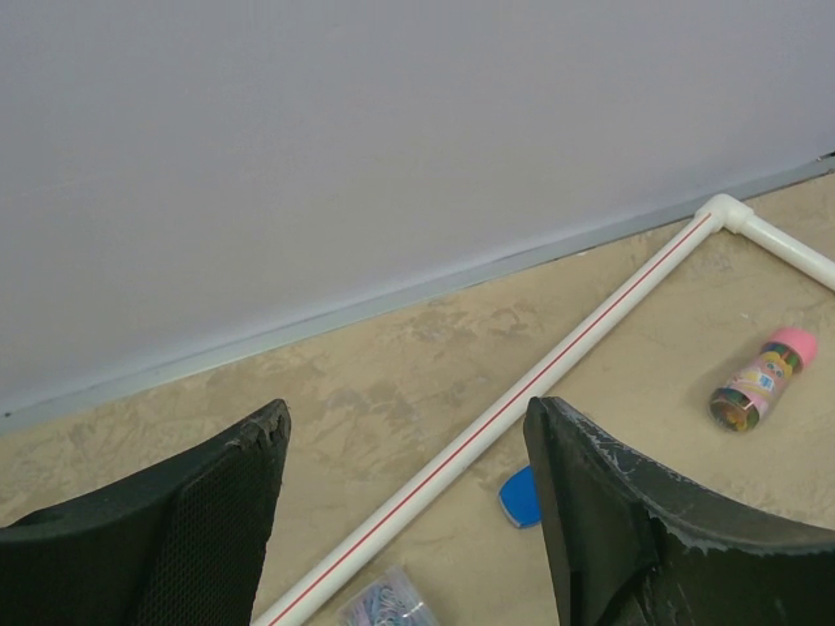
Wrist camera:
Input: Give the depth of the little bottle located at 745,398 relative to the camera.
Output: Measured from the camera, the little bottle located at 745,398 is 49.2 centimetres away.
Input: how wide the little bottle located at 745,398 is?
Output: The little bottle located at 745,398 measures 3.6 centimetres across.
